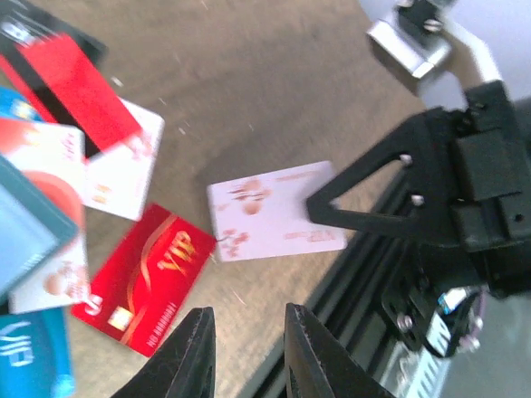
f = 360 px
For the slowest grab of the card holder at column 10, row 229, should the gripper parked at the left or right edge of the picture be used?

Right.

Would a gripper starting at the right edge of the image have less or more risk of hitting the card holder at column 10, row 229 than one at the left edge?

Less.

